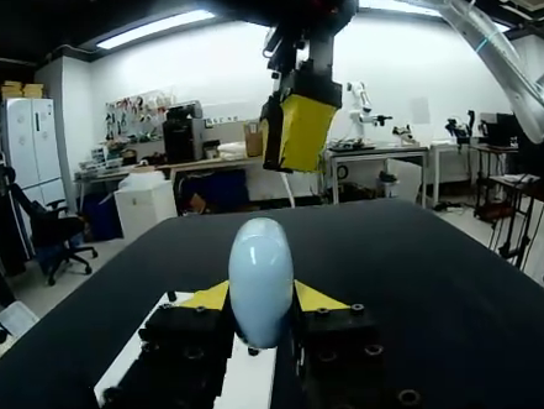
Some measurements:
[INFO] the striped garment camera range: Striped garment not visible
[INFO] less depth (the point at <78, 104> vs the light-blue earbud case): The light-blue earbud case
